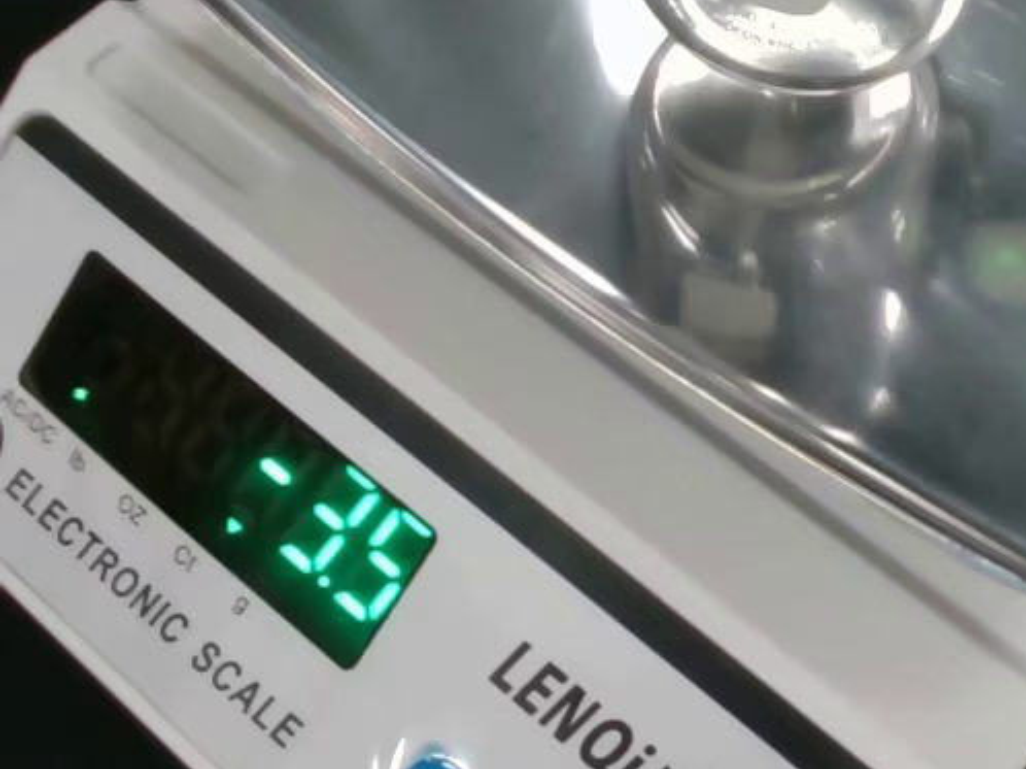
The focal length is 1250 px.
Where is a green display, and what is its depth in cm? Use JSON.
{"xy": [231, 466], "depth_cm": 19.2}
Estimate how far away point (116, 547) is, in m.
0.20
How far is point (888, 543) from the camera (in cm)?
16.9
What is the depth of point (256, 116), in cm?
19.9
